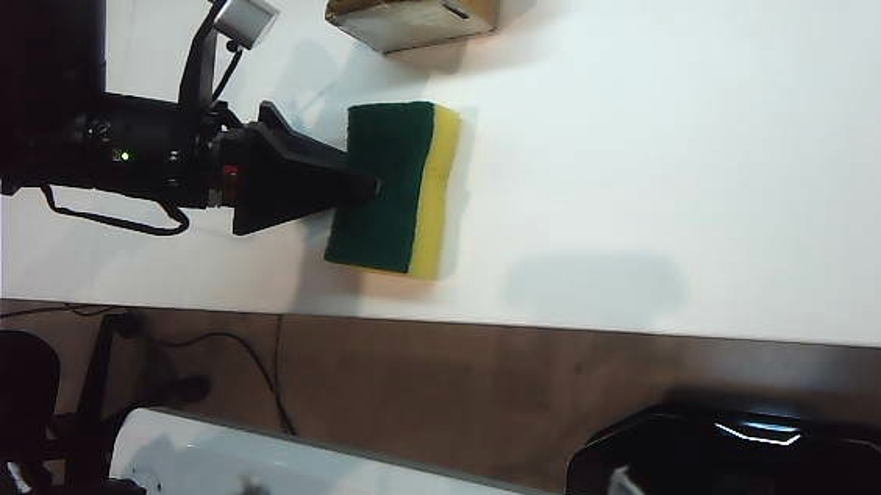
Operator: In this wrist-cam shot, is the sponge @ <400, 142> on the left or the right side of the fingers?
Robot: Left
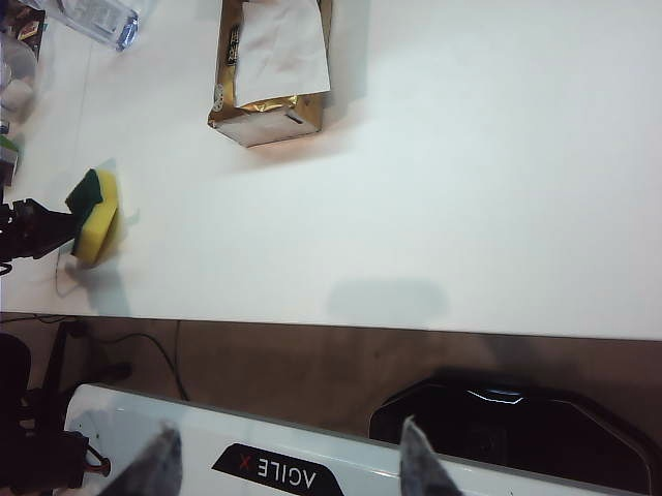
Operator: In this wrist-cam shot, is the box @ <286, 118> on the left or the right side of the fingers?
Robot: Left
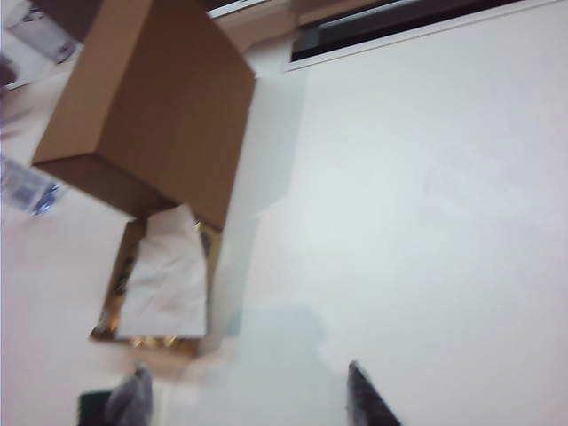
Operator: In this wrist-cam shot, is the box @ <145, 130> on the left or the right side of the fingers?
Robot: Left
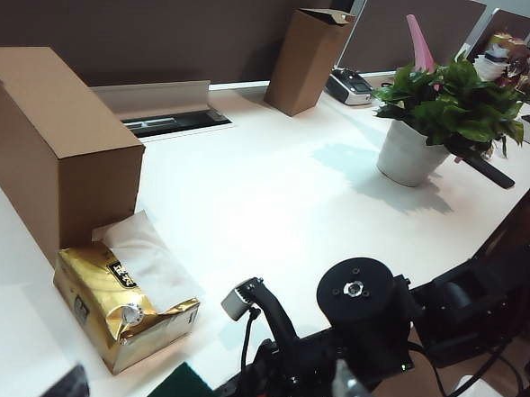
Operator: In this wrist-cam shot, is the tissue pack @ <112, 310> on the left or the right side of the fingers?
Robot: Left
